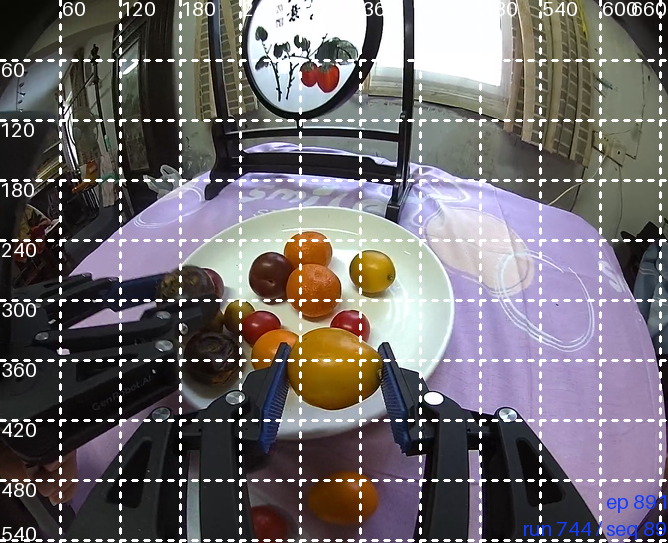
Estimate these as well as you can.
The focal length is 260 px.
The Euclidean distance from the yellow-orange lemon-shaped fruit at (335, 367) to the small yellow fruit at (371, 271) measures 13cm.
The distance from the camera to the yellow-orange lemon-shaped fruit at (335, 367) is 10cm.
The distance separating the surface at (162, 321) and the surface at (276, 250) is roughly 20cm.
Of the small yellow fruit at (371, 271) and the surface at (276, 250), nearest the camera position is the small yellow fruit at (371, 271).
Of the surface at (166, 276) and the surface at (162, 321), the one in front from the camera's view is the surface at (162, 321).
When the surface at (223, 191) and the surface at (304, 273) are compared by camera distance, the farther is the surface at (223, 191).
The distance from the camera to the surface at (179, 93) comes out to 97cm.
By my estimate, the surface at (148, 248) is 31cm from the camera.
